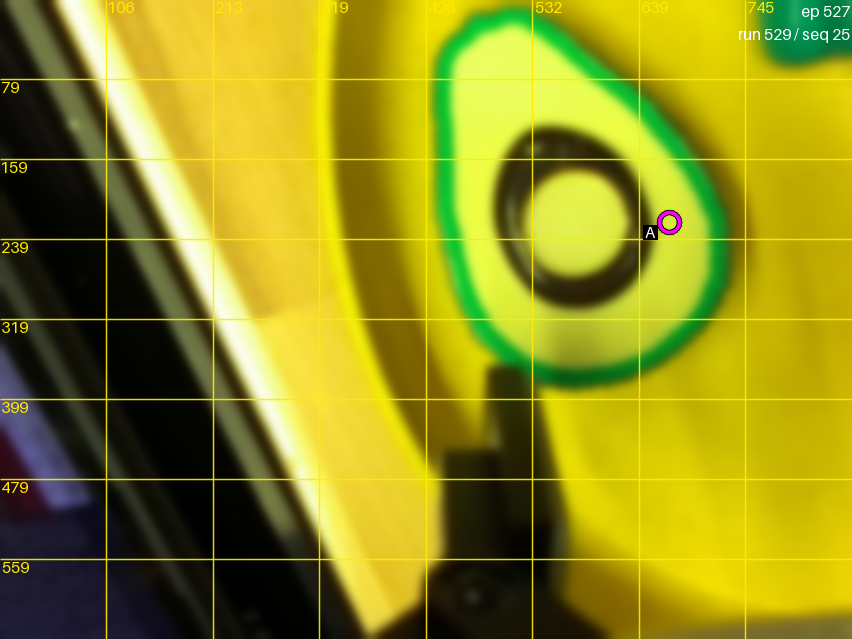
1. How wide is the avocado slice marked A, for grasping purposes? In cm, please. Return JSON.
{"value_cm": 4.6}
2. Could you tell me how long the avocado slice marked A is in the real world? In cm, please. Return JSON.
{"value_cm": 6.5}
